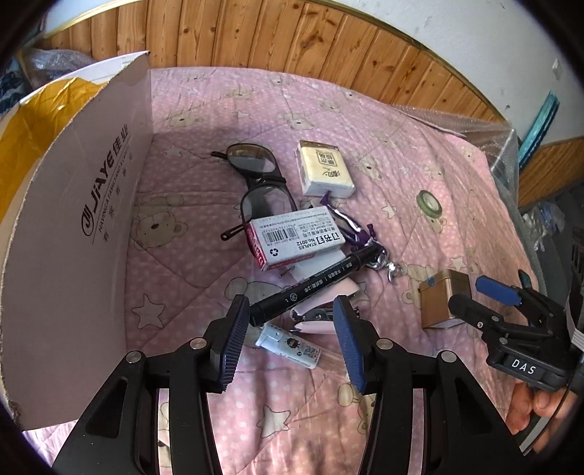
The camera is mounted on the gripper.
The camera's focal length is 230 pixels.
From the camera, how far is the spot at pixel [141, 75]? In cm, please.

13.6 cm.

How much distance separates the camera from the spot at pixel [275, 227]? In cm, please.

16.6 cm.

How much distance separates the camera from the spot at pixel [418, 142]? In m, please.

0.419 m.

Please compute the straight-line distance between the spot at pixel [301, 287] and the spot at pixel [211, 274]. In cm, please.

7.3 cm.

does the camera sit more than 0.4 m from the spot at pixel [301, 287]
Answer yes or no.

No.

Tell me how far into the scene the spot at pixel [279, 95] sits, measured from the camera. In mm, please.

360 mm.

